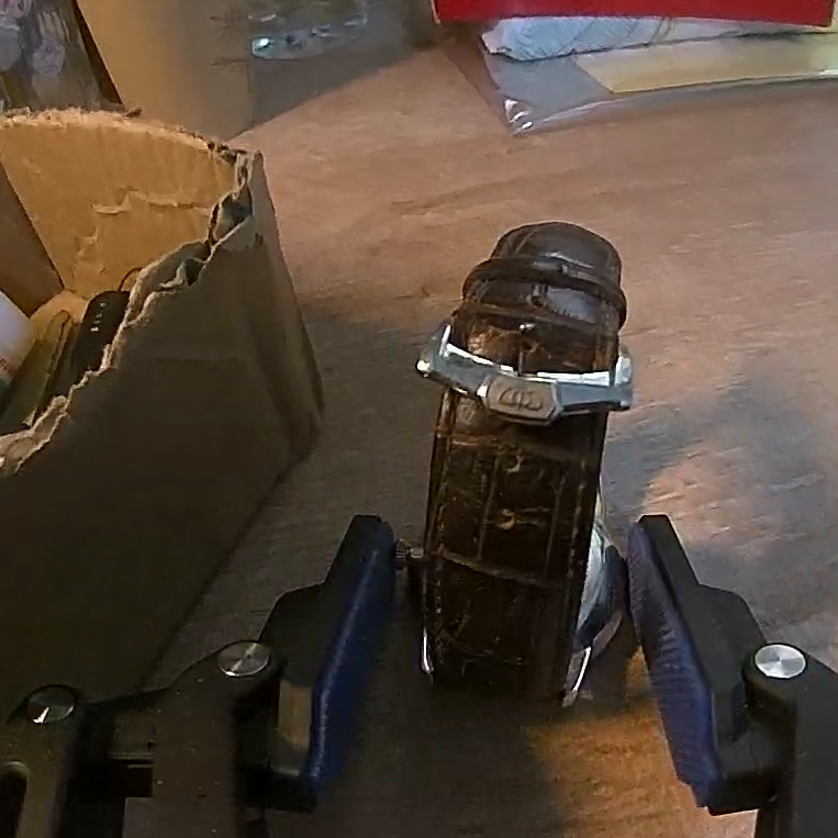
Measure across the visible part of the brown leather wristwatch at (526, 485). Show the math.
Actual size ≈ 7.0 cm
Edge pixels: (524, 226), (528, 698)
Size in pixels = √((528 - 524)² + (698 - 226)²) = 472 px
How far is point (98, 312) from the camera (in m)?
0.143
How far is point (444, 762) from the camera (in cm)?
10.5
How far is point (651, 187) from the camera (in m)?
0.208
